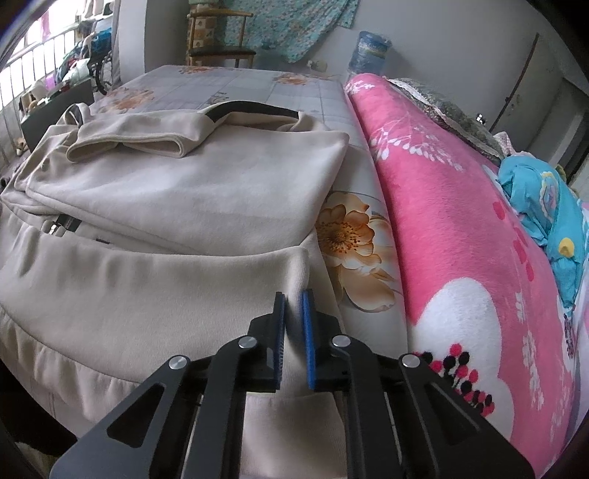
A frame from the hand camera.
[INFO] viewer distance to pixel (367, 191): 22 cm.
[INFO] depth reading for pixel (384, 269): 16 cm.
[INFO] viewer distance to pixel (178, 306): 12 cm.
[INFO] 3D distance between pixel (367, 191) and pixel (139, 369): 24 cm.
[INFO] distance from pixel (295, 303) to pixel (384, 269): 8 cm.
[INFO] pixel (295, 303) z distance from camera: 12 cm.
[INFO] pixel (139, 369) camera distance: 9 cm.
